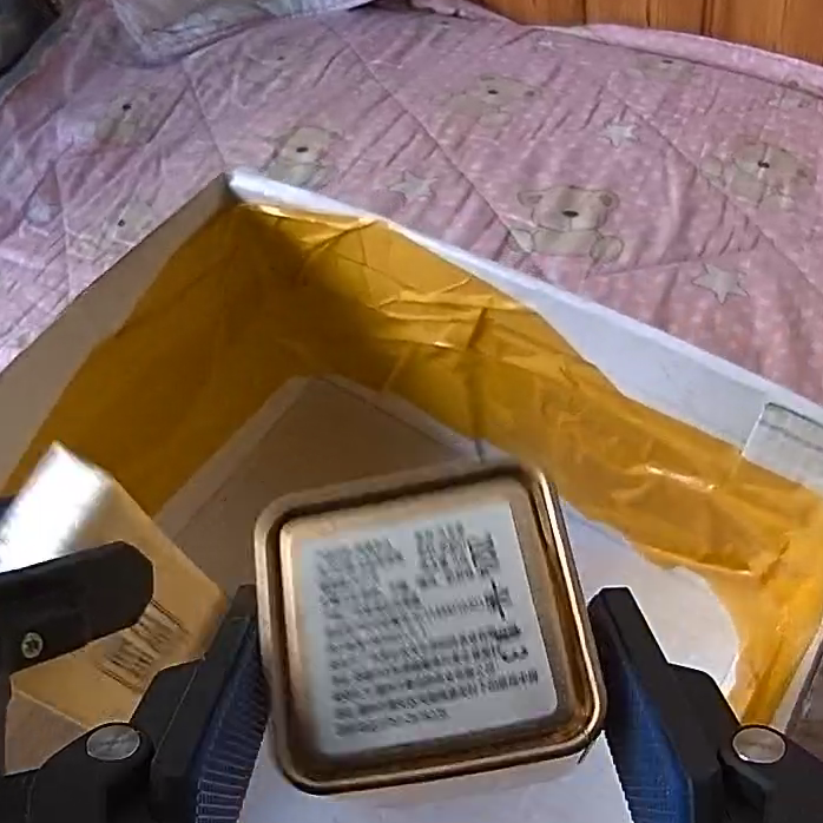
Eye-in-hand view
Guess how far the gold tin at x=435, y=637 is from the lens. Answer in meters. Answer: Approx. 0.092 meters.
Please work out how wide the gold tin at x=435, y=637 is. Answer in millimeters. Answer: Approx. 44 millimeters.
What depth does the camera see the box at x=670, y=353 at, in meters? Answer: Approx. 0.172 meters.
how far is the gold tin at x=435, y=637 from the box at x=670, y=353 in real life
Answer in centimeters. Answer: Approx. 10.8 centimeters.
